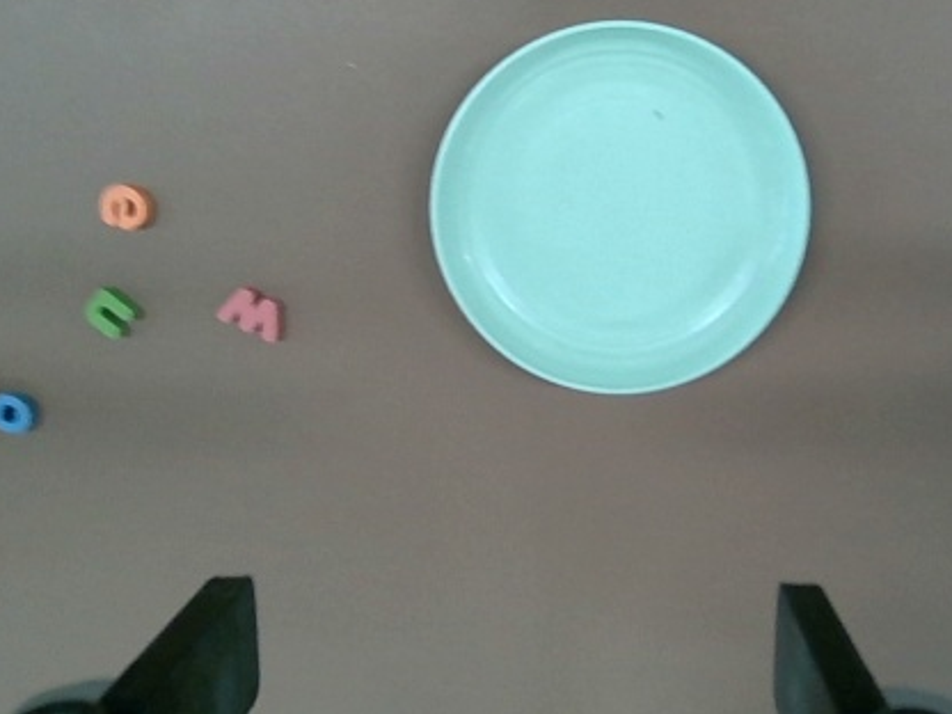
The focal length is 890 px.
the green plate distance from lens: 485 millimeters
the green plate_width: 200 millimeters
